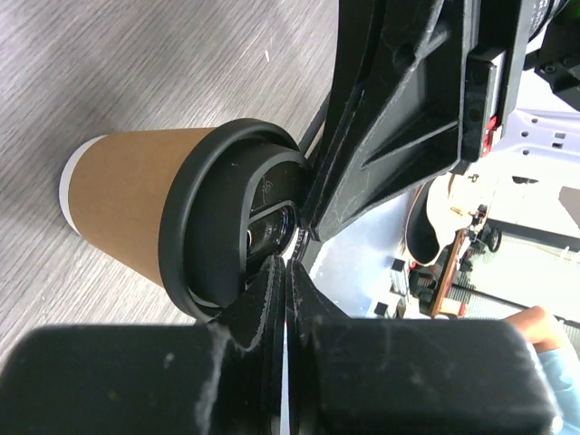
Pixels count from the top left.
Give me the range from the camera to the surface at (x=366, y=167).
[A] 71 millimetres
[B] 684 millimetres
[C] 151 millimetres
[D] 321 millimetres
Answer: [C]
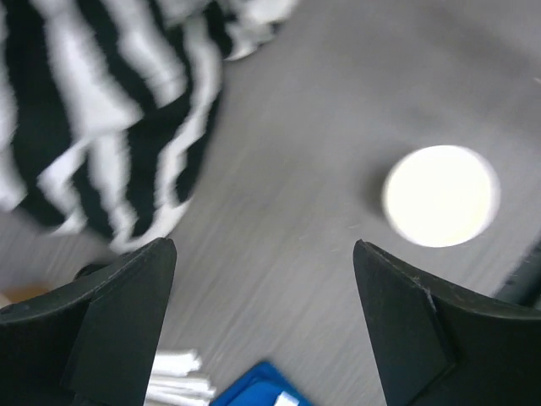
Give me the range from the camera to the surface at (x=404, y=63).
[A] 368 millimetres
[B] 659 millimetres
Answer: [A]
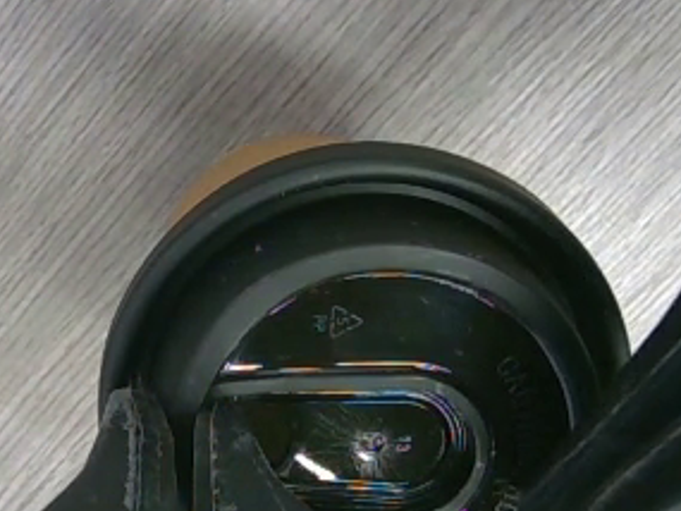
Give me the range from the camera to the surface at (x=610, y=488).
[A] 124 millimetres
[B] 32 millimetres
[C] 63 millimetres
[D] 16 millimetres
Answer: [A]
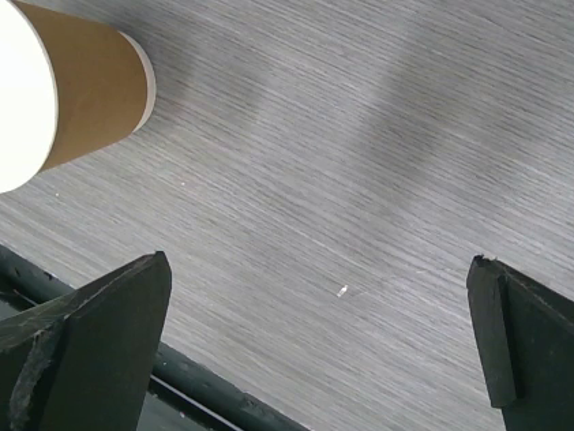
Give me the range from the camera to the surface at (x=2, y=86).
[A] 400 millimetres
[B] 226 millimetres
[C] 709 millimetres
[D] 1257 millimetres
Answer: [B]
